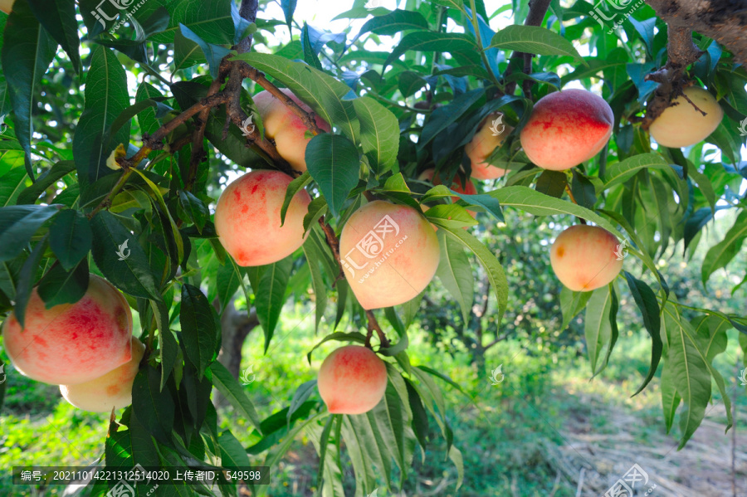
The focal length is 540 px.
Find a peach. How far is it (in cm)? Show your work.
Position in the image: (388, 254)
Edges: (386, 306), (389, 203)
Span in the image = sqrt((389 - 386)^2 + (306 - 203)^2) = 103 px
Real span ≈ 7.0 cm
Depth = focal length * real span / span in the image = 540 * 7.0 / 103 = 36.7 cm
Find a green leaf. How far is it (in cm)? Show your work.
Position in the image: (687, 372)
Edges: (671, 302), (694, 431)
Span in the image = sqrt((694 - 671)^2 + (431 - 302)^2) = 131 px
Real span ≈ 13.5 cm
Depth = focal length * real span / span in the image = 540 * 13.5 / 131 = 55.6 cm
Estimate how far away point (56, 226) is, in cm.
28.9
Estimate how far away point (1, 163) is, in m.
0.411
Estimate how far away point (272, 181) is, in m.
0.381
